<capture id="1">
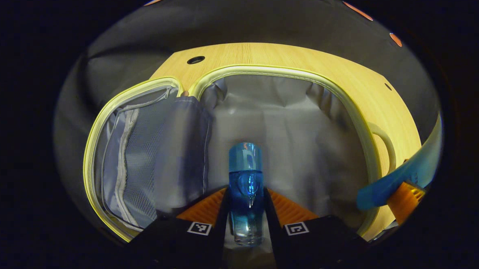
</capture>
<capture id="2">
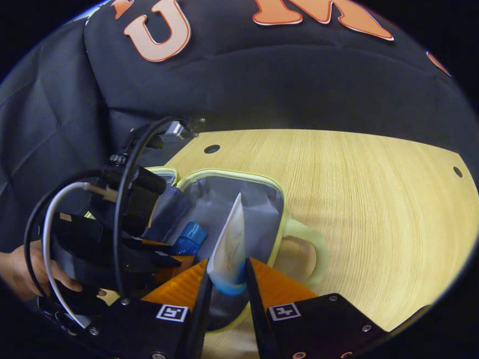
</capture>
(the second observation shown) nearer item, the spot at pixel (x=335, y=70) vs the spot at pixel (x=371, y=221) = spot at pixel (x=371, y=221)
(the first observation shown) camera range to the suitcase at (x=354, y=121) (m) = 0.12
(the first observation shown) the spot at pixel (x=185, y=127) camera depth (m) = 0.13
